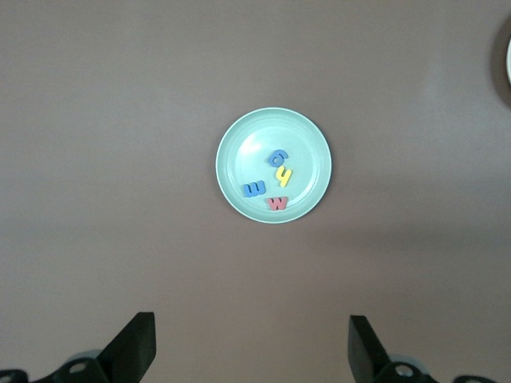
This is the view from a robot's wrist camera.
What's the offset between my fingertips and the plate at 274,157, per axis of my own frame? Tell me briefly. 0.010 m to the right, 0.113 m up and 0.424 m forward, relative to the hand.
